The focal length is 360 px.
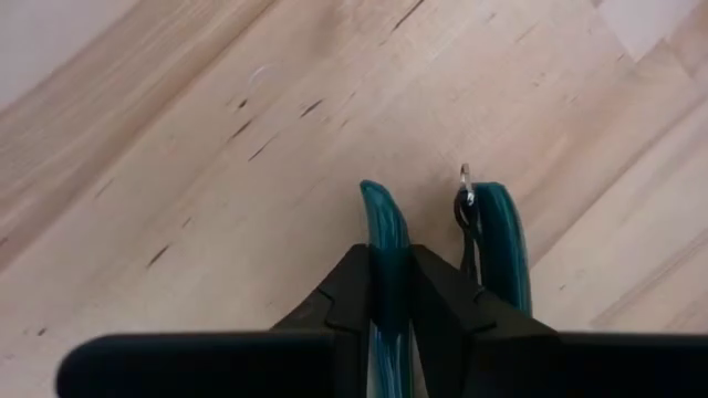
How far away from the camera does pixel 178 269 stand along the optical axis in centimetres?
9.6

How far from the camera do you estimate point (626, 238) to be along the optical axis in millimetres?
110

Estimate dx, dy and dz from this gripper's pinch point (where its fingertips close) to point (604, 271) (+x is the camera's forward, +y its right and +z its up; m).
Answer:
(0.001, 0.067, -0.003)

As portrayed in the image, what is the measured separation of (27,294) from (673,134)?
7.41 inches

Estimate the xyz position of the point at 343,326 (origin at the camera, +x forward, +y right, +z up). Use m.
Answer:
(0.061, -0.002, -0.021)

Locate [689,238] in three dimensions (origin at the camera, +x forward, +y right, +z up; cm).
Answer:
(11.3, 10.6, -1.2)

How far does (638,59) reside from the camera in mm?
104

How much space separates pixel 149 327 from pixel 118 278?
0.02 m

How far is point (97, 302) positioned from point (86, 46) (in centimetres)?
6.5

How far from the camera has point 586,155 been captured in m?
0.11

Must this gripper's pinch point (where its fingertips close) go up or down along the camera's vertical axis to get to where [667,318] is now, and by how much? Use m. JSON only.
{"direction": "down", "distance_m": 0.019}

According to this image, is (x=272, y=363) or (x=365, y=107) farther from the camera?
(x=365, y=107)

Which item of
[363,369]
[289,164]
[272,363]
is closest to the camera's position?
[272,363]

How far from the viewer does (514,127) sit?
0.335 feet

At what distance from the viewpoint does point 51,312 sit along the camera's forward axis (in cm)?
9.3

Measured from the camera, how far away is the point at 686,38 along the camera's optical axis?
0.346 feet

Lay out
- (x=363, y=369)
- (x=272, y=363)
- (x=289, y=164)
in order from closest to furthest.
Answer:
(x=272, y=363)
(x=363, y=369)
(x=289, y=164)

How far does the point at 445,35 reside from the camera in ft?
0.32

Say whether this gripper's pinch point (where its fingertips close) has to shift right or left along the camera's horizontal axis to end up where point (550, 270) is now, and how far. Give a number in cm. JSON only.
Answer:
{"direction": "right", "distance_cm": 4.9}

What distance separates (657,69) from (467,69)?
5.9cm

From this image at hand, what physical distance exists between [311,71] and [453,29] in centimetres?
4.0

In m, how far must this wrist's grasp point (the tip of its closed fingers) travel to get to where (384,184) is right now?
0.03

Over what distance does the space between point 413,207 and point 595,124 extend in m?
0.06

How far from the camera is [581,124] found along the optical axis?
0.10 meters

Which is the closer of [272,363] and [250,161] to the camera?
[272,363]

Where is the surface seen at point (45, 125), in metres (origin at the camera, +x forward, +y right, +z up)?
(0.088, -0.077, 0.019)

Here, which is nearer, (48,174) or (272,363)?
(272,363)
